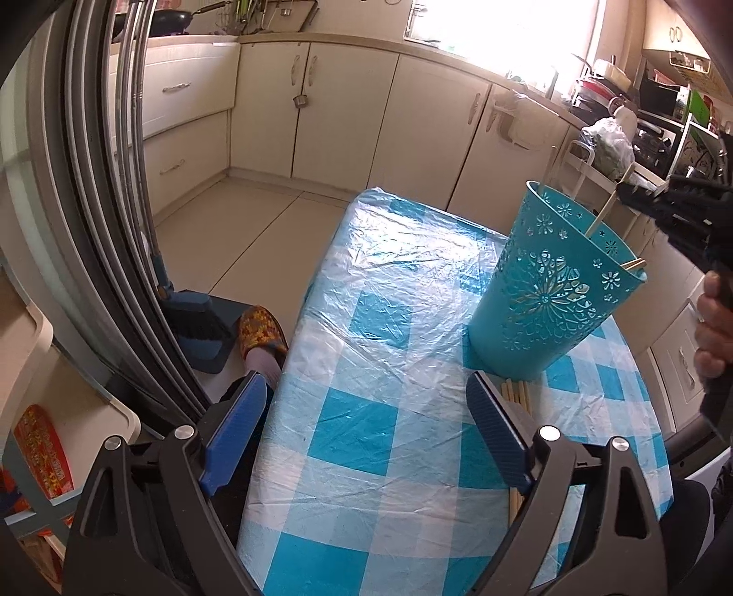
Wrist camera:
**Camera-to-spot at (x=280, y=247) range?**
1.002 meters

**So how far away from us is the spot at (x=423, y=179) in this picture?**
1.136 meters

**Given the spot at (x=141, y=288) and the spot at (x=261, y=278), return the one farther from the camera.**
The spot at (x=261, y=278)

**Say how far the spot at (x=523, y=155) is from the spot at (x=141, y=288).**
1.280 meters

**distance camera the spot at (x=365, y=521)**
0.137 meters

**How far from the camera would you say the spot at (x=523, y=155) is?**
0.926 meters

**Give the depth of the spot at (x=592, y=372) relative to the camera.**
0.271 meters

